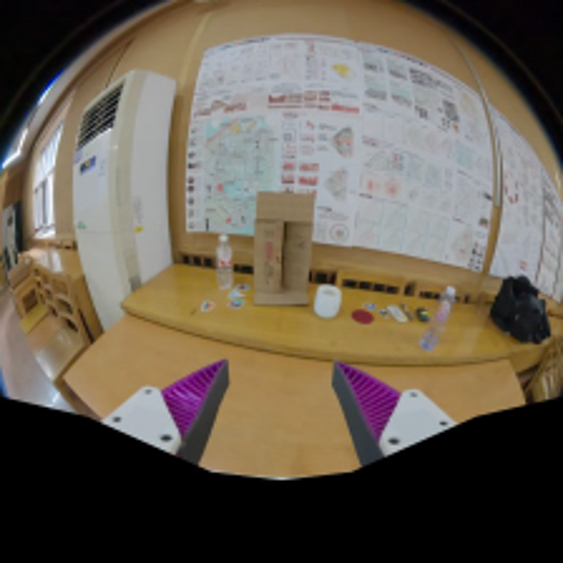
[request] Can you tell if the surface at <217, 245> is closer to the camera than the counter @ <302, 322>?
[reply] No
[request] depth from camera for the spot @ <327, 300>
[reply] 0.733 m
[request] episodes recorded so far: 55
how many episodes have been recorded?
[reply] 55 episodes
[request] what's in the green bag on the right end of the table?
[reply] can't tell, and the bag is black
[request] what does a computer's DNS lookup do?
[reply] It turns a domain name into an IP address the computer can connect to.
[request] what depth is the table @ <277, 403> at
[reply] 0.492 m
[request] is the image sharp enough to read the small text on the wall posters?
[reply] No, the image is too soft and low-res to read the small poster text.
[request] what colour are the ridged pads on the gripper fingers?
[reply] purple
